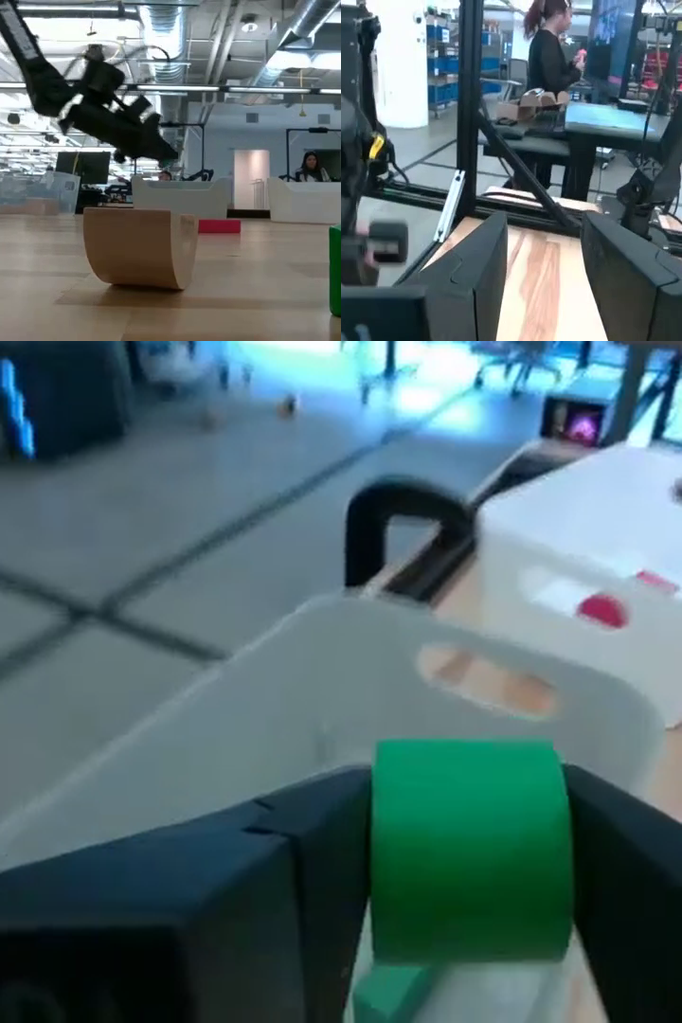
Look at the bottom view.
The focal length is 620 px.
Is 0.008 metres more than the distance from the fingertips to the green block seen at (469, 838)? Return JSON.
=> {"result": false}
